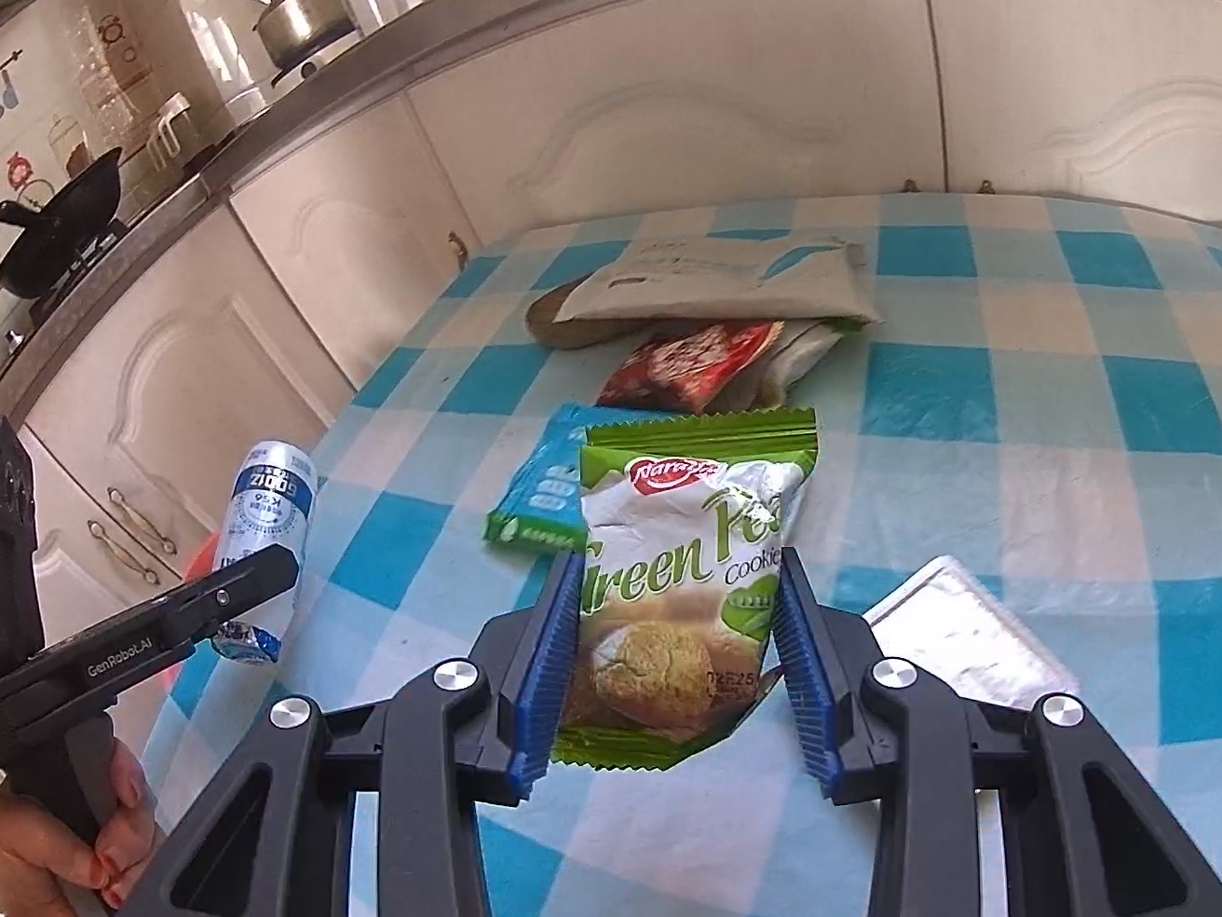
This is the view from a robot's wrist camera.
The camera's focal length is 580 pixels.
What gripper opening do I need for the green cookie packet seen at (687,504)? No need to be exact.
about 4cm

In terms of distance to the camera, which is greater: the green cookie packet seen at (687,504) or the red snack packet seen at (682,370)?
the red snack packet

